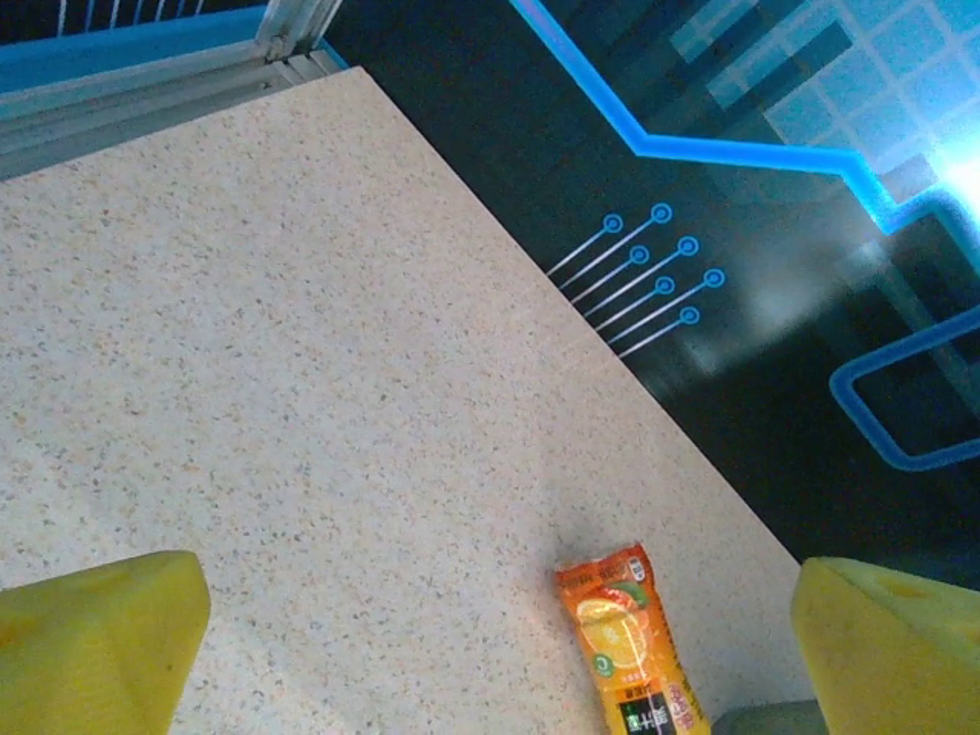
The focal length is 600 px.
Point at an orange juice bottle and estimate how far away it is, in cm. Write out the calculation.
Pixel: (610, 597)
Edge pixels: (591, 667), (672, 638)
Span in the image = sqrt((672 - 591)^2 + (667 - 638)^2) = 86 px
Real span ≈ 5.5 cm
Distance from the camera = focal length * real span / span in the image = 600 * 5.5 / 86 = 38.4 cm
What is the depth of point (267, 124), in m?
0.44
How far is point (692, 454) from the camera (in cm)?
61.1
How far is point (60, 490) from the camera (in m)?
0.26
